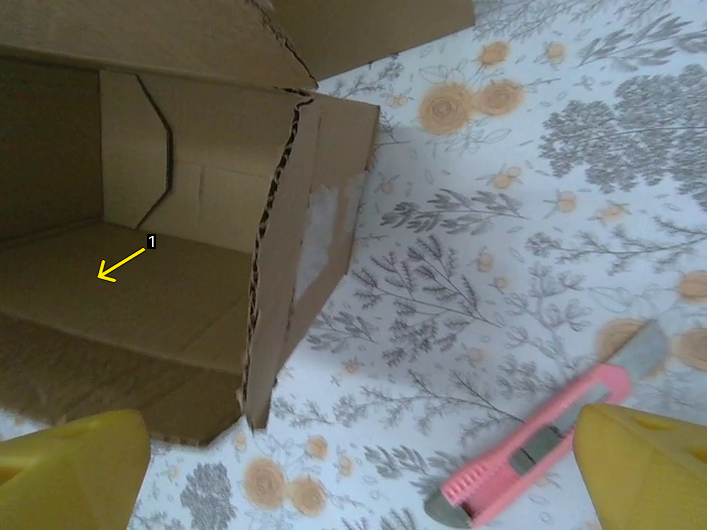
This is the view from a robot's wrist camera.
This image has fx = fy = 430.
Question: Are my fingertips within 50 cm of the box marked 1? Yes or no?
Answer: Yes

